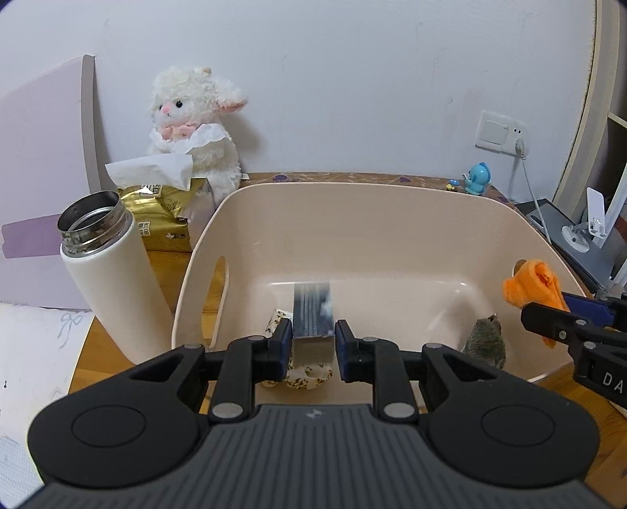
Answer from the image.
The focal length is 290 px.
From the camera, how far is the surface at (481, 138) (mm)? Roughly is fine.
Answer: 542 millimetres
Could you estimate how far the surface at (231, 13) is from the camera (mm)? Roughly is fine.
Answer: 342 millimetres
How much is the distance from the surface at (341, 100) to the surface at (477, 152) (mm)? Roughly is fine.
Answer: 340 millimetres
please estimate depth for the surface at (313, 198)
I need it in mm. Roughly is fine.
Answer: 267 millimetres
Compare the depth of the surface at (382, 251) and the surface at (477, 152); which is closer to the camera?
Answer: the surface at (382, 251)
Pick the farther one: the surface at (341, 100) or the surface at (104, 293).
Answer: the surface at (341, 100)
